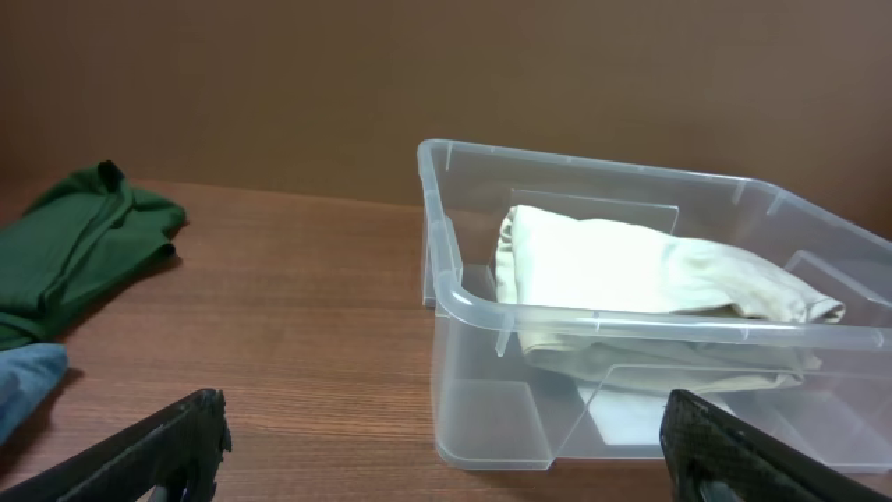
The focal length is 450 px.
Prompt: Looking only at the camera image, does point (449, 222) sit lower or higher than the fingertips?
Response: Higher

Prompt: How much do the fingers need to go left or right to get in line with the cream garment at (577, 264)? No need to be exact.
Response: 0.11 m to the right

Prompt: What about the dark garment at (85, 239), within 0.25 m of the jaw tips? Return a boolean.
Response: False

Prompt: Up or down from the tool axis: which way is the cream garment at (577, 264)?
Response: Down

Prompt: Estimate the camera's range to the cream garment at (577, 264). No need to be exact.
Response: 0.37 m

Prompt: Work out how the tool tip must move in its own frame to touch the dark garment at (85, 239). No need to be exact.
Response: 0.30 m to the left, 0.08 m down and 0.27 m forward

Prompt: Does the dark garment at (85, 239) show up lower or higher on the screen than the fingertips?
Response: Higher

